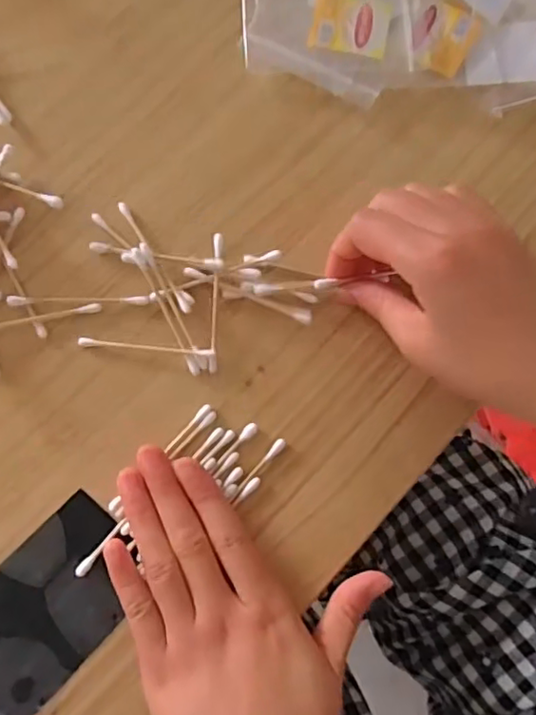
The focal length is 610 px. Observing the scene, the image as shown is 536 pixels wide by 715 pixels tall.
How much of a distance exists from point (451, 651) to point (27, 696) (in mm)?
234

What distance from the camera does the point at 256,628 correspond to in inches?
10.96

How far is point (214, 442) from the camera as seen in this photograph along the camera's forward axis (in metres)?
0.31

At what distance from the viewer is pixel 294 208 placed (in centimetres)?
32.9

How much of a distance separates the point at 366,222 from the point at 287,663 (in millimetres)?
199

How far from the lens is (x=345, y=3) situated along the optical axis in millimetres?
341

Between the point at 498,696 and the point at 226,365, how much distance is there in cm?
23.3

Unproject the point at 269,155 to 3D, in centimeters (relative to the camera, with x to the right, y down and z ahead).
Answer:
(0.0, -11.0, 33.1)

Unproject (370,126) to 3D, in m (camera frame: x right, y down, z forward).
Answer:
(0.055, -0.127, 0.337)

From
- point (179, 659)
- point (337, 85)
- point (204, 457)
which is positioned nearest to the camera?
point (179, 659)

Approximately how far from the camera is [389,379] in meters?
0.32

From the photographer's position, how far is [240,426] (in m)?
0.31

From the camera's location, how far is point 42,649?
0.29m

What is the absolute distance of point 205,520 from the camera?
0.29 m

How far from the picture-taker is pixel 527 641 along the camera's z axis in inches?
13.51

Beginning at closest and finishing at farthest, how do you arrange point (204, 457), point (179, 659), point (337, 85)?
point (179, 659), point (204, 457), point (337, 85)

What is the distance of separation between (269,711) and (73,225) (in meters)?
0.24

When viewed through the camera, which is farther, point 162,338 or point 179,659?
point 162,338

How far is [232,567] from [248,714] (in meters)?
0.06

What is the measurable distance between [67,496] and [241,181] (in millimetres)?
186

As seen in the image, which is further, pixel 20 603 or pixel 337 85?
pixel 337 85

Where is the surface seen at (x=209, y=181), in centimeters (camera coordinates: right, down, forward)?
(-3.2, -9.5, 32.6)
